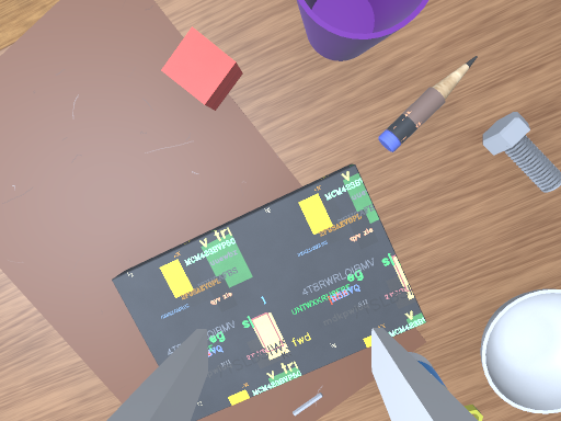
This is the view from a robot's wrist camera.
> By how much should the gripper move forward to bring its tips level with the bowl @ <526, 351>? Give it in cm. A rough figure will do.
20 cm
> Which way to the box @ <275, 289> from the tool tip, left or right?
Left
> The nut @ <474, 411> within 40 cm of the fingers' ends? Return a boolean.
True
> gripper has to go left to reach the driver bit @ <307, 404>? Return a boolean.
False
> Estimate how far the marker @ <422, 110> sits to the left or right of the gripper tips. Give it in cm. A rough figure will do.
11 cm to the right
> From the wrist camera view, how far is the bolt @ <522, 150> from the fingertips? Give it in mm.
265 mm
